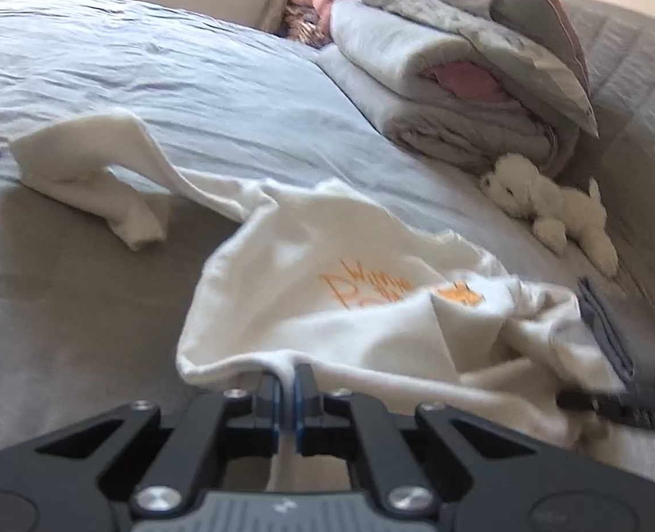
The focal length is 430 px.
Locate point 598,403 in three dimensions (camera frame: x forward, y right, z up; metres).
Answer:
(0.256, 0.199, -0.097)

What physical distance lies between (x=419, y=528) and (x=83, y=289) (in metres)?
0.241

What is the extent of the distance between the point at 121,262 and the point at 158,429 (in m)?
0.207

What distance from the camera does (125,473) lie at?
0.224ft

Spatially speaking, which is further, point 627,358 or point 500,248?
point 500,248

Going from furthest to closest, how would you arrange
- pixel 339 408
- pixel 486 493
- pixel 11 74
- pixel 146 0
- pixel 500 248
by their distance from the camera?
pixel 146 0, pixel 500 248, pixel 11 74, pixel 339 408, pixel 486 493

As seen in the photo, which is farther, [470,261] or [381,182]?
[381,182]

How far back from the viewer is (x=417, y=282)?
385 millimetres

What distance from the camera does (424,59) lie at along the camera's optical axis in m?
0.739

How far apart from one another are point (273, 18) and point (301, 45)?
92.4 cm

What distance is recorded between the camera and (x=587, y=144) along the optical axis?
0.931m

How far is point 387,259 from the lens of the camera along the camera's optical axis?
0.384 metres

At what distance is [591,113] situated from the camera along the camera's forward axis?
2.699ft

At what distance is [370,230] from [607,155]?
0.859m

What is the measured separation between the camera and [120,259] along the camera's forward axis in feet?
0.869

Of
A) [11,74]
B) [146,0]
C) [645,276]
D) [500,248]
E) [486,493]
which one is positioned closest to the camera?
[486,493]

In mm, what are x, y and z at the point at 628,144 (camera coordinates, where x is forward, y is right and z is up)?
(828, 740, 290)

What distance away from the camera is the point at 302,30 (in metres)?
1.873

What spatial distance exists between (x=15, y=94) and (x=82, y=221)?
0.863 feet

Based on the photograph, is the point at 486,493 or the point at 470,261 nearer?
the point at 486,493

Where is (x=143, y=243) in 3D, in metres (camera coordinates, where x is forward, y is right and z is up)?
(0.287, -0.130, 0.016)

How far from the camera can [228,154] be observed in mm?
461

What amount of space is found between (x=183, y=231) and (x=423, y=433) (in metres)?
0.271
